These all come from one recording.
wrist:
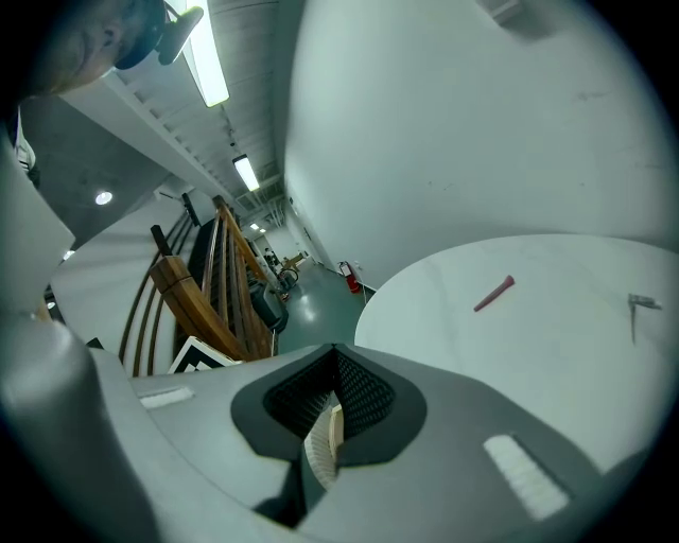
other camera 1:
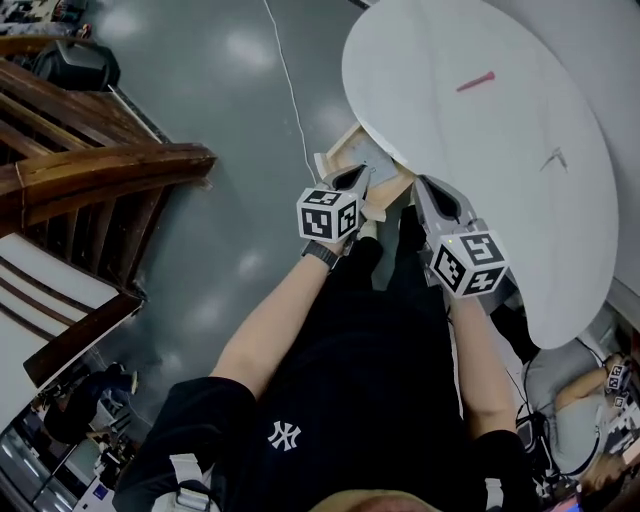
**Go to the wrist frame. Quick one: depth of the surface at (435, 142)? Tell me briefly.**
Its depth is about 0.42 m.

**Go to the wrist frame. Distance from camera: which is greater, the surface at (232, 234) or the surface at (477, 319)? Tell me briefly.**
It would be the surface at (232, 234).

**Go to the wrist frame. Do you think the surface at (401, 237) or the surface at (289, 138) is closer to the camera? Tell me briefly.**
The surface at (401, 237), I think.

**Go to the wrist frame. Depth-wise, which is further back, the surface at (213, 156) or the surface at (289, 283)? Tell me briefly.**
The more distant is the surface at (289, 283).

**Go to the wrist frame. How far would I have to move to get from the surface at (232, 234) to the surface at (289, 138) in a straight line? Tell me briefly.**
About 1.64 m apart.

